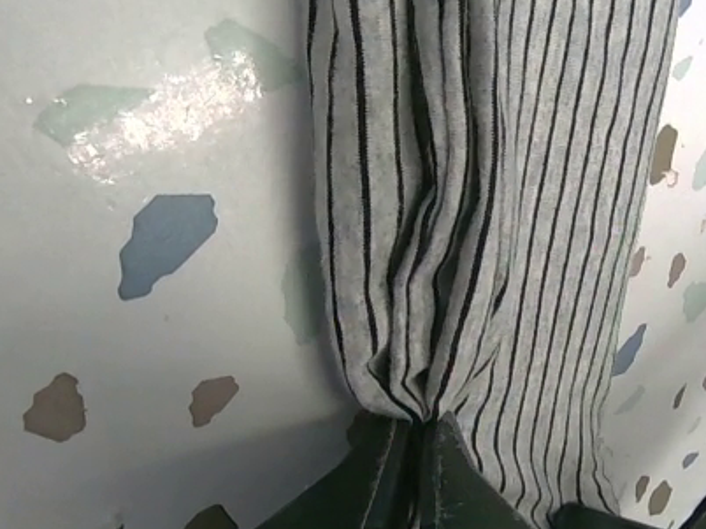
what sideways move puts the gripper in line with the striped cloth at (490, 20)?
0.015 m right
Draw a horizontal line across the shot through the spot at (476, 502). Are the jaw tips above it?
yes
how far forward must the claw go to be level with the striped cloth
0.033 m
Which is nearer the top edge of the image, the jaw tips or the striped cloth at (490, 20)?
the striped cloth at (490, 20)
